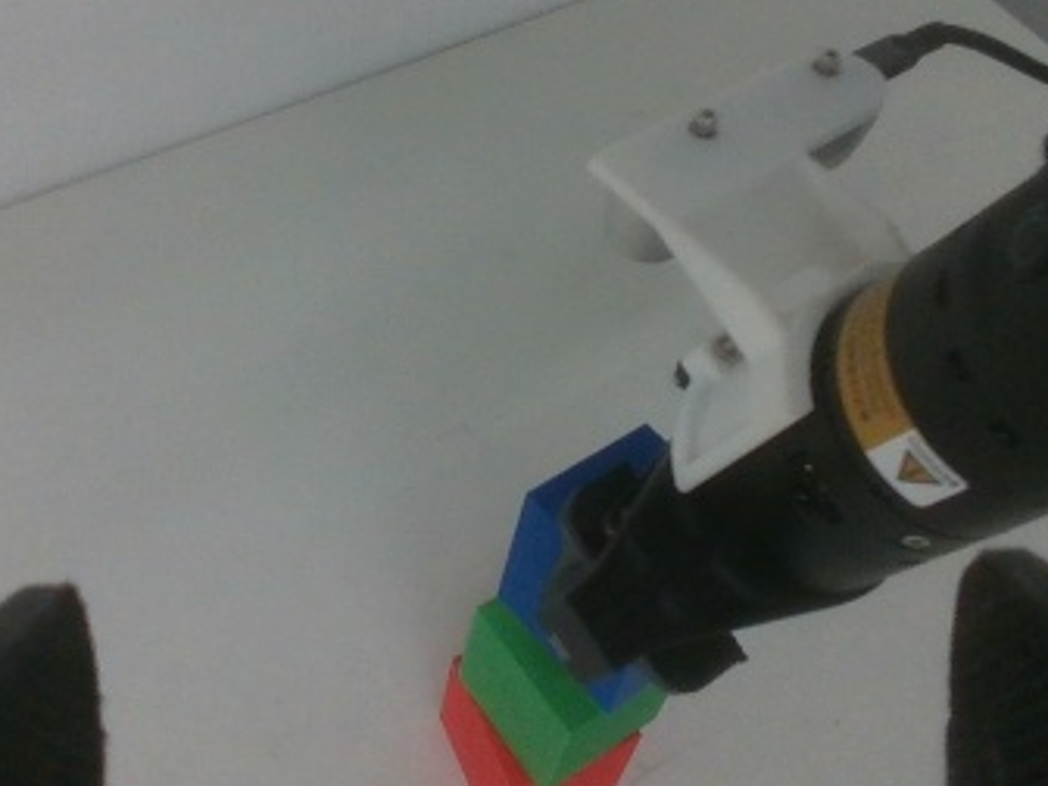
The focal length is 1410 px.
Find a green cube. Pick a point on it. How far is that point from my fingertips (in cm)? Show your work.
Where the fingertips would meet: pixel (549, 664), depth: about 11.9 cm
Green cube: pixel (556, 728), depth: about 43.0 cm
Forward = object depth - fingertip depth = 43.0 - 11.9 = 31.1 cm
Right of the fingertips: about 1.2 cm
Down from the fingertips: about 9.4 cm
Distance = sqrt(forward^2 + right^2 + down^2) = sqrt(31.1^2 + 1.2^2 + 9.4^2) = 32.5 cm
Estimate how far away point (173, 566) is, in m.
0.577
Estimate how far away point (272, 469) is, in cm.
61.2
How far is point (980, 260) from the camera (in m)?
0.249
